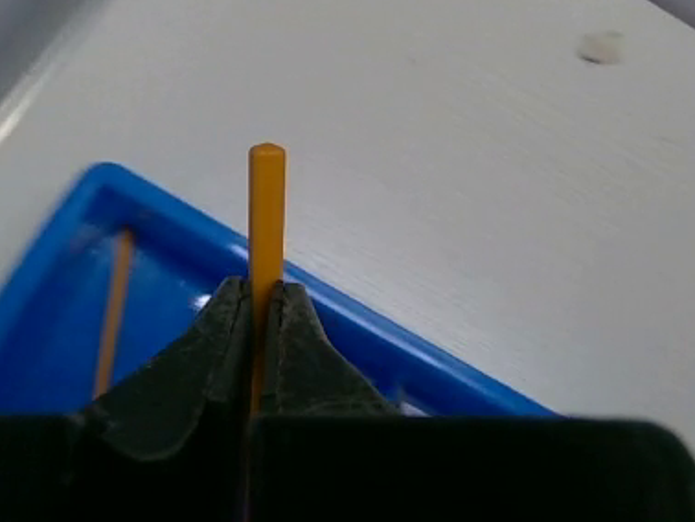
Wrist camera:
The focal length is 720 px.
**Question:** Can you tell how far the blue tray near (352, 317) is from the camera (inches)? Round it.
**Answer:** That's 13 in.

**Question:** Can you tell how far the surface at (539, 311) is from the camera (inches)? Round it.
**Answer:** That's 17 in.

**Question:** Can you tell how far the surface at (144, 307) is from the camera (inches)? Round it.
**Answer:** That's 15 in.

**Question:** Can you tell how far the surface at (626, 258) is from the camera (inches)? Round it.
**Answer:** That's 17 in.

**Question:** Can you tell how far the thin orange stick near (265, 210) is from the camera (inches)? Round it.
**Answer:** That's 5 in.

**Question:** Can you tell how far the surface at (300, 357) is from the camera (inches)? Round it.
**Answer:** That's 4 in.

